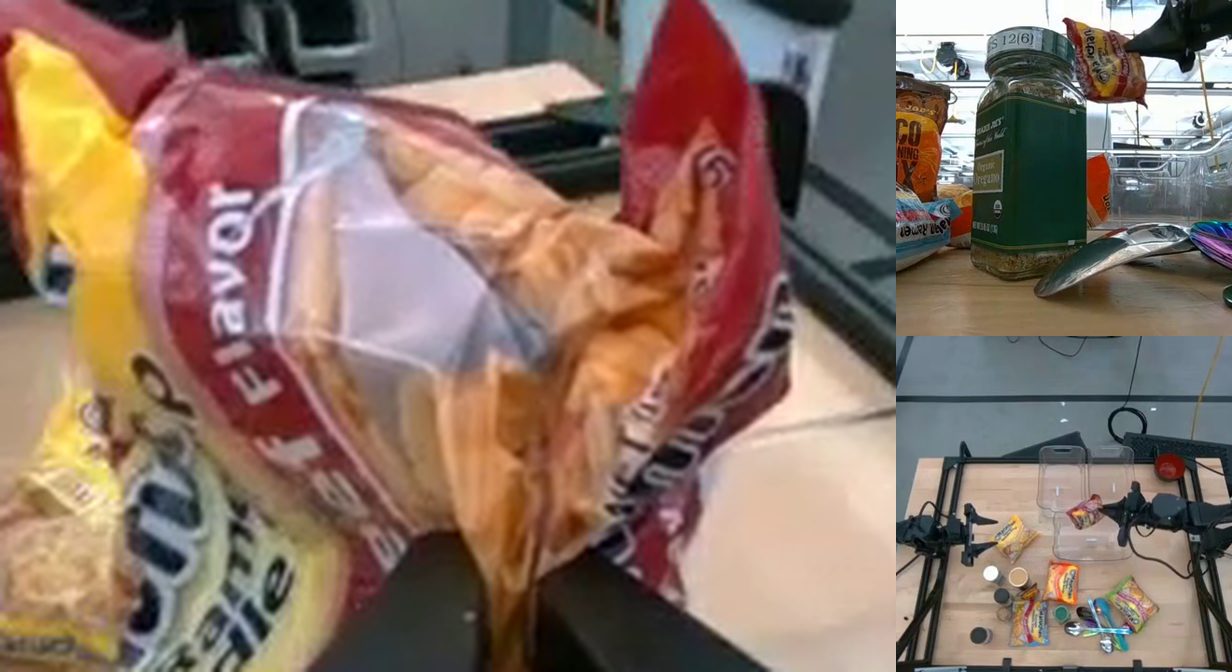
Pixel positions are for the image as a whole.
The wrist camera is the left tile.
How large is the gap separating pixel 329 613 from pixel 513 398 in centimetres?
2.8

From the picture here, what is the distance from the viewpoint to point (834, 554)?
49.1cm

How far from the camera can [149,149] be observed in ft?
0.42

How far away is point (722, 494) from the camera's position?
51.9 centimetres

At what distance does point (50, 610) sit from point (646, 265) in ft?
1.20

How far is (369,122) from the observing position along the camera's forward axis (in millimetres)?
122

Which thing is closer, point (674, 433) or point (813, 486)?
point (674, 433)

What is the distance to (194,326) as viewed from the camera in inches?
4.53

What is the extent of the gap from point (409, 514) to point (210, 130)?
0.04 metres

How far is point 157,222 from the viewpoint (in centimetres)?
12.2

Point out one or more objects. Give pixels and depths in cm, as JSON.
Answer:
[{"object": "noodle packet", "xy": [462, 525], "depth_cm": 10.0}]

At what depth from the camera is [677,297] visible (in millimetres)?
106

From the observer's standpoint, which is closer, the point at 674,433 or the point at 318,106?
the point at 674,433

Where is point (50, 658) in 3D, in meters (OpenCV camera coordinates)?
(-0.136, 0.110, 0.432)

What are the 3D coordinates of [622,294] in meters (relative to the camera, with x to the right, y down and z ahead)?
(0.014, -0.003, 0.107)

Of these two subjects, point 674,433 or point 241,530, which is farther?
point 241,530

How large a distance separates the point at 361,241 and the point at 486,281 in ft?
0.04

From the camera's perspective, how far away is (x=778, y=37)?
2277 mm
